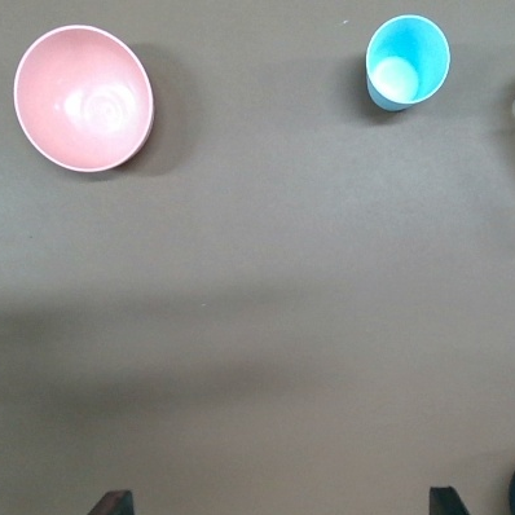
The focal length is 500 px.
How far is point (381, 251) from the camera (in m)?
0.56
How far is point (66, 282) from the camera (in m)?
0.57
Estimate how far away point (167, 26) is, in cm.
52.0
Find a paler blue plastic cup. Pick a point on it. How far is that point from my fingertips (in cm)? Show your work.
Where the fingertips would meet: pixel (284, 494), depth: about 16.4 cm
Paler blue plastic cup: pixel (408, 52), depth: about 50.9 cm
Forward = object depth - fingertip depth = 50.9 - 16.4 = 34.5 cm
Right of the fingertips: about 10.3 cm
Down from the fingertips: about -32.6 cm
Total distance = sqrt(forward^2 + right^2 + down^2) = sqrt(34.5^2 + 10.3^2 + (-32.6)^2) = 48.6 cm
